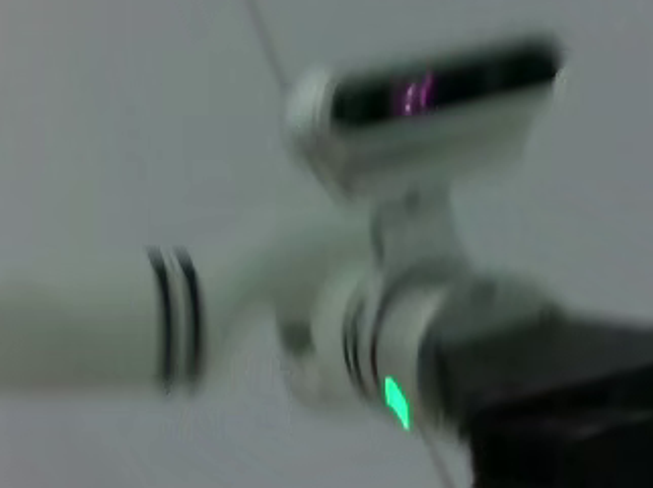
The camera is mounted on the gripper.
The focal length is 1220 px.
Prompt: Depth estimate for the surface at column 396, row 466, please. Give it in cm. Leave out the unit.
Response: 90.8

Prompt: How far apart are the surface at column 126, row 482 and the surface at column 1, row 229 in real space, point to point, in cm? Leave out the unit.
Response: 19.8

Prompt: what is distance of the surface at column 1, row 229 to the camera
Give it in cm. Leave out the unit.
Response: 84.2

Prompt: Does the surface at column 144, row 25 fall at a range of less than 60 centimetres from the camera? (Y/N)
Response: N

Prompt: Find the depth of the surface at column 209, row 152. Give it in cm. Leave out the unit.
Response: 87.0

Prompt: Estimate how far the surface at column 191, row 86 lies from the surface at column 144, row 25 in the physical scene. Give it in cm. Leave out the unit.
Response: 5.2

Prompt: Next, the distance between the surface at column 396, row 466 and the surface at column 9, row 217. Give it in cm. Leave out the unit.
Response: 33.3

